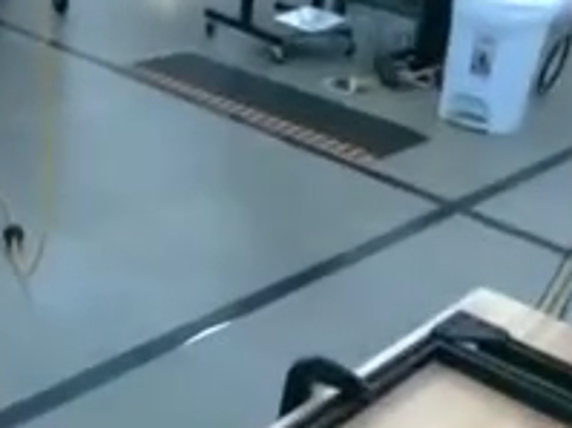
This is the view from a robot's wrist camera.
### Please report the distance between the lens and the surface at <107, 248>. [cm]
about 262.8 cm

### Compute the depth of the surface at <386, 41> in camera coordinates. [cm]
about 432.9 cm

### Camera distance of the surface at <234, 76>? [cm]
about 399.7 cm

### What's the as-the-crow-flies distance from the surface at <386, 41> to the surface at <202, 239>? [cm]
about 191.5 cm

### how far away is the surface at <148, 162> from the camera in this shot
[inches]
about 125.4 in

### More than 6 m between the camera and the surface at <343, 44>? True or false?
false

